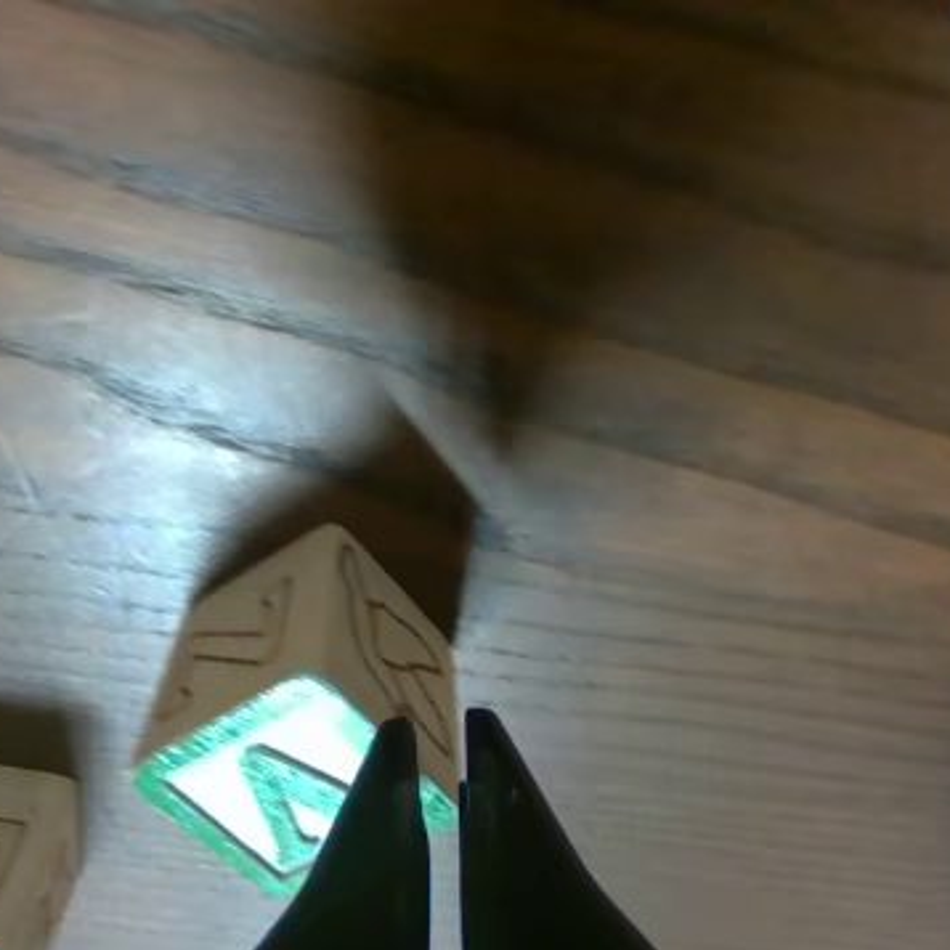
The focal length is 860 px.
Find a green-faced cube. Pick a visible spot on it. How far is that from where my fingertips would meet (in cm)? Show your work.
Where the fingertips would meet: at (417, 789), depth ≈ 9.5 cm
Green-faced cube: at (311, 654), depth ≈ 9.7 cm
Forward = object depth − fingertip depth = 9.7 − 9.5 = 0.2 cm
Right of the fingertips ≈ -1.2 cm
Down from the fingertips ≈ -1.5 cm
Distance = √(forward² + right² + down²) = √(0.2² + (-1.2)² + (-1.5)²) = 1.9 cm
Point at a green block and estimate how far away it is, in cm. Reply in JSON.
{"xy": [253, 778], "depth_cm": 10.1}
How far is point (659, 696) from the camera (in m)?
0.134
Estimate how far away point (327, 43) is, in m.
0.090
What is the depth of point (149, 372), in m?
0.108
